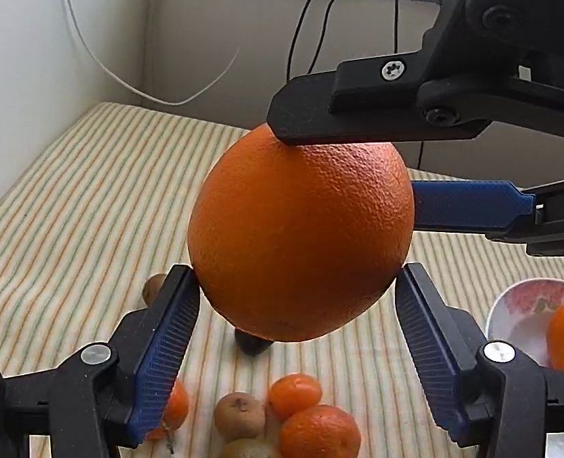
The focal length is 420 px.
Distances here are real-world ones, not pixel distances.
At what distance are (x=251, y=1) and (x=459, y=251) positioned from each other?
36.3 centimetres

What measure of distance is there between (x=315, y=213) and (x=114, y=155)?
0.293 metres

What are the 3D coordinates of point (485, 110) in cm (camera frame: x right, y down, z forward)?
(3.4, -1.9, 6.1)

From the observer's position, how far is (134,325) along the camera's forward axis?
0.089 metres

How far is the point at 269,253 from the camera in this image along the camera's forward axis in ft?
0.329

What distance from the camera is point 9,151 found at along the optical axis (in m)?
0.272

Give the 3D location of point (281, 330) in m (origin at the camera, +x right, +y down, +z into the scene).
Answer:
(0.000, 0.028, 0.114)

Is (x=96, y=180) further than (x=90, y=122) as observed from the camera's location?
No

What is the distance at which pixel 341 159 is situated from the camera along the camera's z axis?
100 mm

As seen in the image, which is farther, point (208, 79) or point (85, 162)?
point (208, 79)

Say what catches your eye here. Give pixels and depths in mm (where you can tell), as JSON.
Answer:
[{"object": "striped cloth", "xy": [49, 243], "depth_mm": 259}, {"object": "small dark fruit", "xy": [254, 345]}, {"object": "big orange", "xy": [300, 236], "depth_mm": 98}, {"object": "flowered plate", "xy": [510, 304], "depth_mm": 256}]

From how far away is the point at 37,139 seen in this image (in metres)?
0.310

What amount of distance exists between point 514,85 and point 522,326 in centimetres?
26.1

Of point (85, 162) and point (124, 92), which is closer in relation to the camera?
point (85, 162)

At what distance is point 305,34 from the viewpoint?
0.453 meters

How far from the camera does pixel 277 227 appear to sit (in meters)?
0.099

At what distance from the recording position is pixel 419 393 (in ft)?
0.745

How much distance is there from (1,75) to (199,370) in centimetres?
23.9
